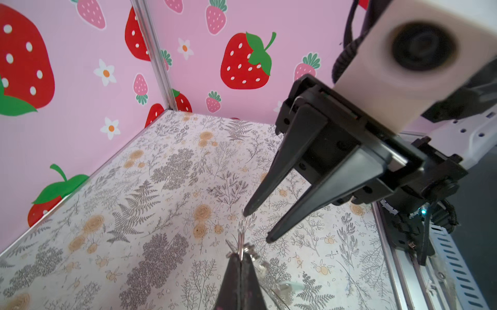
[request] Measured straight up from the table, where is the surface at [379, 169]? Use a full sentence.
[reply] Measured up from the table, the surface at [379, 169] is at 274 millimeters.
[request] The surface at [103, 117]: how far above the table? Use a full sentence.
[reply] Measured up from the table, the surface at [103, 117] is at 91 millimeters.
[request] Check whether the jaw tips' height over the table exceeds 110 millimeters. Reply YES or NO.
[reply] YES
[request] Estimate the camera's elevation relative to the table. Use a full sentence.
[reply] The lens's height over the table is 351 millimeters.
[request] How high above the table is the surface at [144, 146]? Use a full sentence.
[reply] Measured up from the table, the surface at [144, 146] is at 0 millimeters.
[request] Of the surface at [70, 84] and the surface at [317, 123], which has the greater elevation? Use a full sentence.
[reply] Of the surface at [70, 84] and the surface at [317, 123], the surface at [317, 123] is higher.
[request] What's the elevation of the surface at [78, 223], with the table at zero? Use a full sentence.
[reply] Relative to the table, the height of the surface at [78, 223] is 0 millimeters.
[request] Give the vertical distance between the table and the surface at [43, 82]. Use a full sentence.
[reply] The surface at [43, 82] is 215 millimeters above the table.
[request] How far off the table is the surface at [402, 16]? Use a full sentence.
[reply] The surface at [402, 16] is 342 millimeters above the table.
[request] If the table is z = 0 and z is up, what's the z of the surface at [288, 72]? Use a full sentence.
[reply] Measured up from the table, the surface at [288, 72] is at 152 millimeters.
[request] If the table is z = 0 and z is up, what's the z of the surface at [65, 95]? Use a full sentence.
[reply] Measured up from the table, the surface at [65, 95] is at 176 millimeters.
